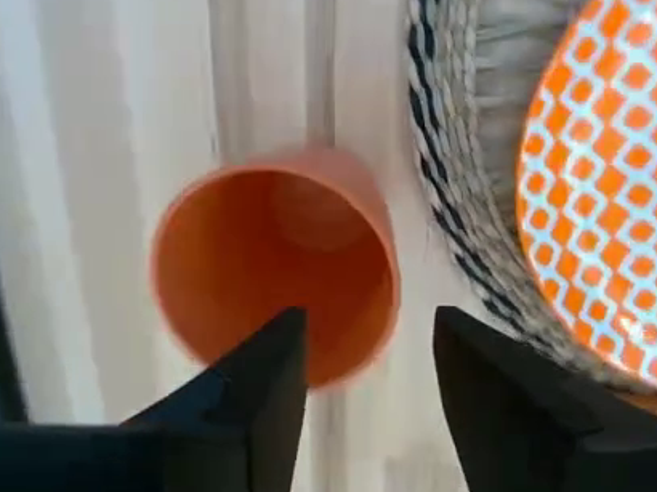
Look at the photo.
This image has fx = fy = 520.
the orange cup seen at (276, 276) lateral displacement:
3 centimeters left
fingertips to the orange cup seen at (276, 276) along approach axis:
7 centimeters
